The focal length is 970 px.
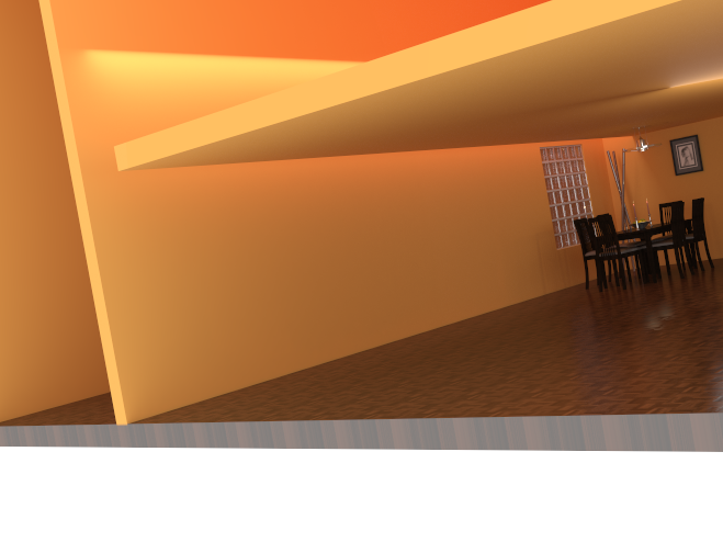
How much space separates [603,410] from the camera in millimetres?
4515

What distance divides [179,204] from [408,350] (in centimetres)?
228

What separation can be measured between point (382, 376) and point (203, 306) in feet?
5.04

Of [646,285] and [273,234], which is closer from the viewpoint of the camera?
[273,234]

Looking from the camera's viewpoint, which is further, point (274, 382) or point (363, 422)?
point (274, 382)

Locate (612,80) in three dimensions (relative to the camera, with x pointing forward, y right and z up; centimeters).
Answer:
(624, 162, 123)

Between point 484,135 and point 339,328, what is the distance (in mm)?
2142

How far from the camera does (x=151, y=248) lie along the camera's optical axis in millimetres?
7159

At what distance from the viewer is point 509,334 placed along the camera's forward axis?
26.6 feet

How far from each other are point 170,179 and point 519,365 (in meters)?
2.98

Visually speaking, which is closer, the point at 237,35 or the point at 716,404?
the point at 716,404

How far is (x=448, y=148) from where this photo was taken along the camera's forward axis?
9389 mm

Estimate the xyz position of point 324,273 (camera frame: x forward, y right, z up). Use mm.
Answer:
(8510, -326, -24)

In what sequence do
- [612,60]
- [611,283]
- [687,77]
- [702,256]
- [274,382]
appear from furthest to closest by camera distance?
[702,256] > [611,283] > [274,382] > [687,77] > [612,60]

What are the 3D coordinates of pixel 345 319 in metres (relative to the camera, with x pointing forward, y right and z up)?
(8.64, -0.15, -0.43)

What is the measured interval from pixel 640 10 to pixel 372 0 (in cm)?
572

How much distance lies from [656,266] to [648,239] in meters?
0.59

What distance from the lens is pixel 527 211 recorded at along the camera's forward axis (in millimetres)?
11176

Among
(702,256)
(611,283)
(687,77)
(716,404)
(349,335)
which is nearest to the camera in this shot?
(716,404)

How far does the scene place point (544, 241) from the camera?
1140 centimetres

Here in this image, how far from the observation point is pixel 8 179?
8.57 meters

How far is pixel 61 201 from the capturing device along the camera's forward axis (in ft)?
29.3

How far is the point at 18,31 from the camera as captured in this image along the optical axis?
8.80 metres
